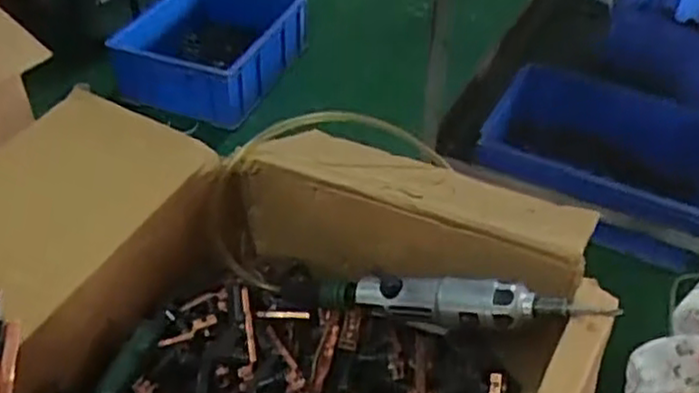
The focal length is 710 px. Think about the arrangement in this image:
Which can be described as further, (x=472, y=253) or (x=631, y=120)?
(x=631, y=120)

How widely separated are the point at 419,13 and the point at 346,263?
111.7 centimetres

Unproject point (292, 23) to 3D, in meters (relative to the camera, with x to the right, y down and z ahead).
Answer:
(-0.119, -0.364, 1.484)

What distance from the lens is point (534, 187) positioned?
1.200m

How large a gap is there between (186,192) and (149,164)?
0.044m

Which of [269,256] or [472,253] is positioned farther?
[269,256]

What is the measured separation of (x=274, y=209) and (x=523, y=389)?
0.938 ft

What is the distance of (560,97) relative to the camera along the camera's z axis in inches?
56.57

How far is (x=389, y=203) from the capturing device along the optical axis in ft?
1.980

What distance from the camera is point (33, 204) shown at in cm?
61.0

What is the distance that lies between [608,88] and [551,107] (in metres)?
0.166

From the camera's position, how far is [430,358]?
1.995 feet

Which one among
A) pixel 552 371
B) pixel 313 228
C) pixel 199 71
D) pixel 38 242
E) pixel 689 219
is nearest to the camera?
pixel 552 371

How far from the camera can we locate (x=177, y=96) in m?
1.563

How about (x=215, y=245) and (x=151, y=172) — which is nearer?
(x=151, y=172)

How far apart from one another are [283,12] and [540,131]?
1.896 ft

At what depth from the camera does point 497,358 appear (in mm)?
628

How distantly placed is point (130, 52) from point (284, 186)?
37.30 inches

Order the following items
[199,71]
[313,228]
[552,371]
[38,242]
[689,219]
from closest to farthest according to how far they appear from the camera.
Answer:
[552,371], [38,242], [313,228], [689,219], [199,71]

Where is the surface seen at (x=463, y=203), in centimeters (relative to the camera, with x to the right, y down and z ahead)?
(9.8, 0.6, 61.2)

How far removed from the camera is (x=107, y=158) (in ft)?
2.070

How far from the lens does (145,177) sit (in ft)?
2.060

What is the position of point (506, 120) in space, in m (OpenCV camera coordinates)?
(0.302, -0.146, 1.360)
